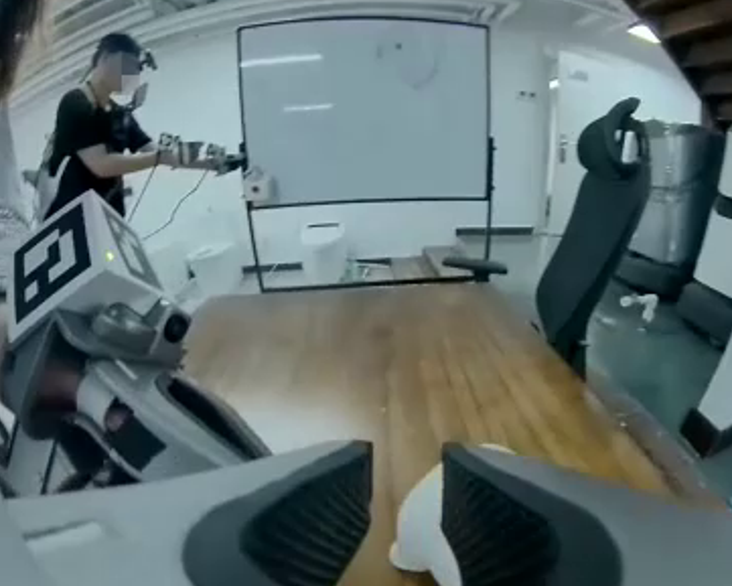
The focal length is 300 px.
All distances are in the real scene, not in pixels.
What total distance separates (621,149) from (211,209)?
3223 mm

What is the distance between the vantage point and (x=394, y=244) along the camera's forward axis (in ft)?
9.993

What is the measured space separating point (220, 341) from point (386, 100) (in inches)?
49.97

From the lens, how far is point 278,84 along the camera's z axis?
4.003 feet

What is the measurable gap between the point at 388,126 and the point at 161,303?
1376mm

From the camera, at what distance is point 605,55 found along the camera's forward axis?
2.109 m

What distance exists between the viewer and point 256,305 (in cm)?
58.0

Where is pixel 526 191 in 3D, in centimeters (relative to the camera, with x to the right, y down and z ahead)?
(161.8, -104.9, 277.2)

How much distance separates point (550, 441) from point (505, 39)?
3441 millimetres

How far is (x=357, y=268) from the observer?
2779 mm

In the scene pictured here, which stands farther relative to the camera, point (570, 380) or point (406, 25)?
point (406, 25)

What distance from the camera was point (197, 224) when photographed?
2.920 metres

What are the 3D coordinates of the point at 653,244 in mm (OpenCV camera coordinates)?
(1656, -289, 1312)

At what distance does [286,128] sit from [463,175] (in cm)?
85.7

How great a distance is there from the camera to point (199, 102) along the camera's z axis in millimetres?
2527

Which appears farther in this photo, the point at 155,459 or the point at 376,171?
the point at 376,171

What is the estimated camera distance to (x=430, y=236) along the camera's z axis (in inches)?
118.19

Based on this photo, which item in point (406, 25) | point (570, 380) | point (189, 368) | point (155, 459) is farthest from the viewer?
point (406, 25)

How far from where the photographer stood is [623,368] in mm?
927

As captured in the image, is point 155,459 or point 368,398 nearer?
point 155,459

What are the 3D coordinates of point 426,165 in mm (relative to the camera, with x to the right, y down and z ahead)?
(278, -606, 1358)

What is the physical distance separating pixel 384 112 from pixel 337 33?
0.427m

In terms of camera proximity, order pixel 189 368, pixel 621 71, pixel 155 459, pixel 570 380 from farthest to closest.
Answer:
pixel 621 71, pixel 189 368, pixel 570 380, pixel 155 459
